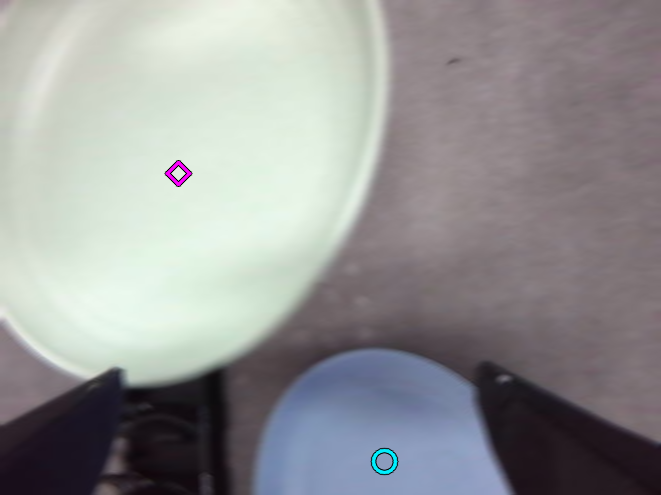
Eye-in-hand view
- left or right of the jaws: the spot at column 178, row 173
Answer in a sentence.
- The lateral correction needed for the spot at column 178, row 173 is to the left.
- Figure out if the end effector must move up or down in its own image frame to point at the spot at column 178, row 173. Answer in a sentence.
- To line up on the spot at column 178, row 173, the camera view shows the gripper should go up.
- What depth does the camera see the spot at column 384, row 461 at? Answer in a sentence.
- Relative to the camera, the spot at column 384, row 461 sits at a depth of 3.3 inches.
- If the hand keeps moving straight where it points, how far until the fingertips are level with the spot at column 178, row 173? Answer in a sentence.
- In the pointing direction, the distance still to close between the jaws and the spot at column 178, row 173 is 5.4 inches.
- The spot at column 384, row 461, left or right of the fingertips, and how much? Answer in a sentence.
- The left-right offset of the spot at column 384, row 461 with respect to the end effector is 0.5 inches right.
